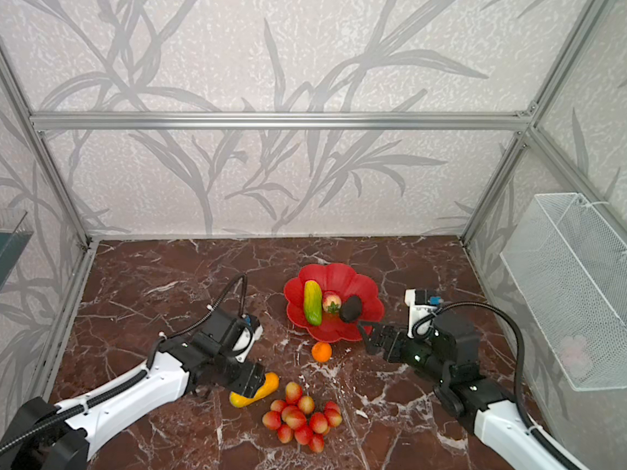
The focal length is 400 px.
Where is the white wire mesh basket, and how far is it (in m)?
(604, 317), 0.645 m
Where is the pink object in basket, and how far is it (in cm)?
(573, 354), 74.9 cm
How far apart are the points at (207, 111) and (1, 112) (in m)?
0.45
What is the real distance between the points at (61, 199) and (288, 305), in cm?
68.7
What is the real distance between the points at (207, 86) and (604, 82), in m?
0.81
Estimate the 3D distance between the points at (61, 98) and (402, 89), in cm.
79.3
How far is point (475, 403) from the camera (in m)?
0.58
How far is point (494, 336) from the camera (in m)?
1.03
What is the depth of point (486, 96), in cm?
94.5
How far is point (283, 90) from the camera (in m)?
0.93
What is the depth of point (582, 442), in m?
0.85
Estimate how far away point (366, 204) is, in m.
1.20
